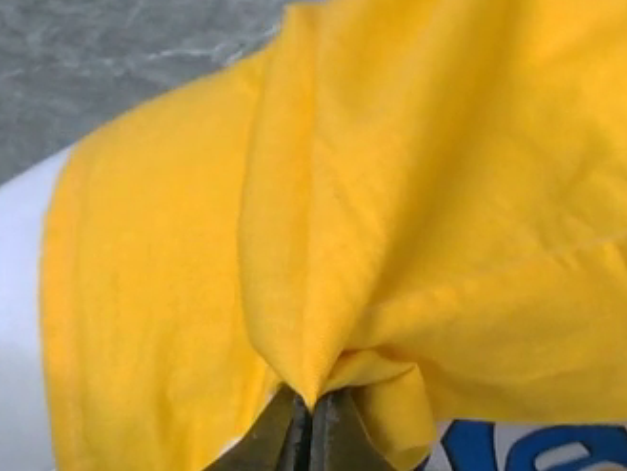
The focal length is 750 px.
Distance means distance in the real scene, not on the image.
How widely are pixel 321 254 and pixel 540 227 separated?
0.046 metres

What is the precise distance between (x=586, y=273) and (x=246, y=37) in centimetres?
48.3

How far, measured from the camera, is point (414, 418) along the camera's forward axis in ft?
0.455

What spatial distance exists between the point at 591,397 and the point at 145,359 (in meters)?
0.108

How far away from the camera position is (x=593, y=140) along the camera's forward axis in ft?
0.514

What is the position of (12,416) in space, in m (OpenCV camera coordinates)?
(-0.087, 0.052, 0.215)

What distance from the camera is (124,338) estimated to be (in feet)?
0.643

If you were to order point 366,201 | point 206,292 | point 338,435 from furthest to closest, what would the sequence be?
point 206,292
point 366,201
point 338,435

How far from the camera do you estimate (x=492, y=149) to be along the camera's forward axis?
0.157 meters

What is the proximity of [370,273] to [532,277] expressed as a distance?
34 millimetres

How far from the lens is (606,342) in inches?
5.81

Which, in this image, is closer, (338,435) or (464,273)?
(338,435)

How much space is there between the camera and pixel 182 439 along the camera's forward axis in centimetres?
18.1

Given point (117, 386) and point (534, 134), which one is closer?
point (534, 134)

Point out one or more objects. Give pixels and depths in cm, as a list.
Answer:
- yellow pillowcase (574, 132): 15.8 cm

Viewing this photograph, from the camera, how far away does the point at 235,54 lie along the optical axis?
1.934 feet

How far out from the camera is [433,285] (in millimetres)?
145

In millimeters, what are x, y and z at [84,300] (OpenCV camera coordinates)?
(-62, 18, 205)
